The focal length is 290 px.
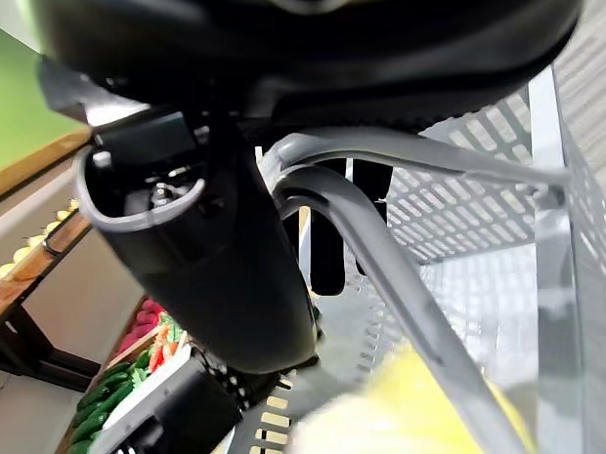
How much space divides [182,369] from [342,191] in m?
0.214

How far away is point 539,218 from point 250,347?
0.166 meters

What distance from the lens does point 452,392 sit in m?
0.076

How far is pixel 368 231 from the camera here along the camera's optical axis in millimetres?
78

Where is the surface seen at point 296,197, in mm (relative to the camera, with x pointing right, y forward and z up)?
(-2, 81, 8)

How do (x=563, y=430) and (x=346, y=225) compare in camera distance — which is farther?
(x=563, y=430)

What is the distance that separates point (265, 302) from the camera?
70 millimetres

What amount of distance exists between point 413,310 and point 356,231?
0.026 meters

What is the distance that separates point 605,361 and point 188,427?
259 millimetres

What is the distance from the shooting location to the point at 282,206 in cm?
8.4

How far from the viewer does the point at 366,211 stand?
0.258 feet

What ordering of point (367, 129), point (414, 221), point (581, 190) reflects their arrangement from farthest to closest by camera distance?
point (414, 221) > point (581, 190) > point (367, 129)

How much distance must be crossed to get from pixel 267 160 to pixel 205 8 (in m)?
0.039

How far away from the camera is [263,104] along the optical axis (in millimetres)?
57

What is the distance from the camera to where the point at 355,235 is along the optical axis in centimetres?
7.9

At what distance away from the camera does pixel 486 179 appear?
0.420 feet

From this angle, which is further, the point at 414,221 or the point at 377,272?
the point at 414,221

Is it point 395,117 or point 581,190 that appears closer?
point 395,117

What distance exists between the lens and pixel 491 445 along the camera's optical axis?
9.2cm

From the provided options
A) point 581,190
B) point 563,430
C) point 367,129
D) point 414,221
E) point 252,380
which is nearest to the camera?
point 367,129

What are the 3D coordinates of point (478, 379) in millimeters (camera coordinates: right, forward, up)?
(47, 77, -41)

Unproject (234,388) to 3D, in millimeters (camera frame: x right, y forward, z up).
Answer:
(-54, 228, -127)

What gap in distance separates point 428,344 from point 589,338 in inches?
4.81
